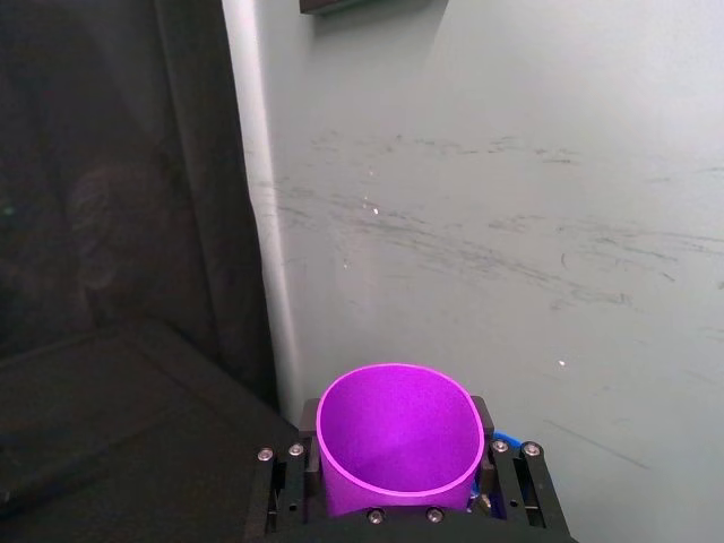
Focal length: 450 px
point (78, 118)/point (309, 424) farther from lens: Point (78, 118)
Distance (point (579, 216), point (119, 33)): 0.693 m
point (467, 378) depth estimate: 0.651 m
